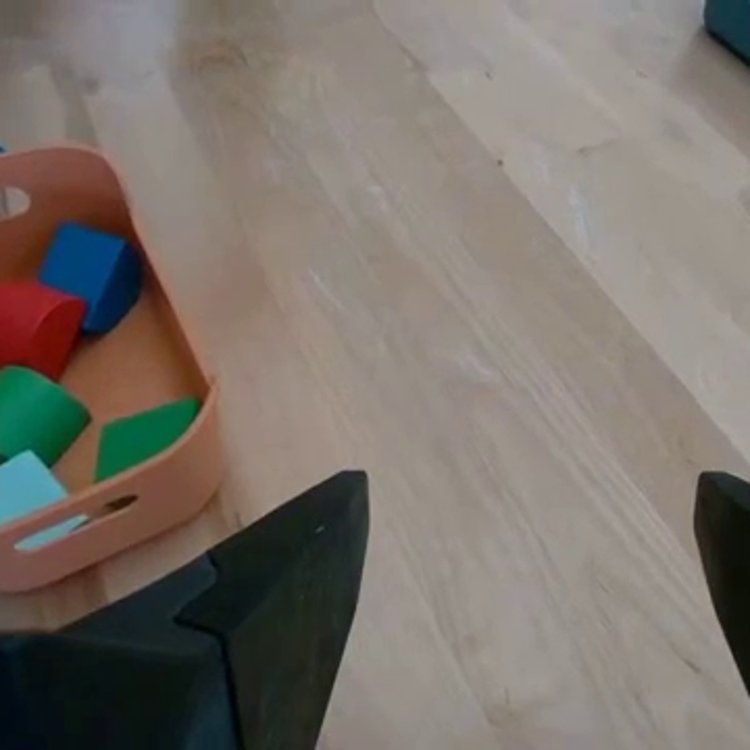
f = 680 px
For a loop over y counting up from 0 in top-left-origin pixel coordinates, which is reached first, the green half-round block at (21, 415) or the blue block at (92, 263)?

The blue block.

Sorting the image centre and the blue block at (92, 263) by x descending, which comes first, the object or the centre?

The centre.

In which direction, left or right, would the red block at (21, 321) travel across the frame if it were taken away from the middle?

Left.

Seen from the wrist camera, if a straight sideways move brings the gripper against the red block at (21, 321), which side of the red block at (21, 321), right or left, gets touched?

Right.

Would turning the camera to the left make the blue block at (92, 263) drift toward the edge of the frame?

No.

